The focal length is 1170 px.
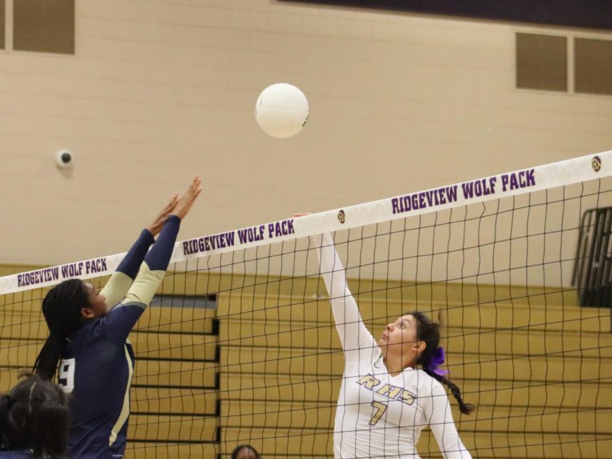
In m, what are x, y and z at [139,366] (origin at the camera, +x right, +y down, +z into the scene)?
(-1.76, 1.44, 12.32)

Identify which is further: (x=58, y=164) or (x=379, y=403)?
(x=58, y=164)

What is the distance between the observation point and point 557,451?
1326 centimetres

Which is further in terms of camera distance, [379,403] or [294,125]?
[294,125]

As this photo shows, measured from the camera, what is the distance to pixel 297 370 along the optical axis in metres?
12.9

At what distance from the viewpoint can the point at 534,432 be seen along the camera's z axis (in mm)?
13067

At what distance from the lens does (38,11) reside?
531 inches

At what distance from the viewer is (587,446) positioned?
44.3ft

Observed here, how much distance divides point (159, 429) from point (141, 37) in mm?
4683

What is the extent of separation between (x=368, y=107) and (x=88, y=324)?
9.37 m

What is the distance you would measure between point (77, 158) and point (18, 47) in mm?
1432

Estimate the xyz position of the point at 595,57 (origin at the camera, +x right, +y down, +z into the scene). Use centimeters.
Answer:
(384, -229, 1559)

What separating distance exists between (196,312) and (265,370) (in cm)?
103

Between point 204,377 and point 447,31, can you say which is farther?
point 447,31

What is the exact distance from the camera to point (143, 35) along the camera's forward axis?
45.5 ft

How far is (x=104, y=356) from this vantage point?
560 centimetres

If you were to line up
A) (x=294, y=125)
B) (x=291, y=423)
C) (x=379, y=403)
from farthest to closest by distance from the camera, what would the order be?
1. (x=291, y=423)
2. (x=294, y=125)
3. (x=379, y=403)

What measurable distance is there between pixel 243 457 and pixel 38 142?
5.27 meters

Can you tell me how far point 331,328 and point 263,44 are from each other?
3696mm

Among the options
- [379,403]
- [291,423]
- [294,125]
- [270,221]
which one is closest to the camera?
[379,403]

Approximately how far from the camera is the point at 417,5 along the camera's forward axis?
15.0 m

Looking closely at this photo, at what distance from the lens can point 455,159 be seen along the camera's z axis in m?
14.9

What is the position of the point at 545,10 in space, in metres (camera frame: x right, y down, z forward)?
(3.16, -2.88, 15.44)
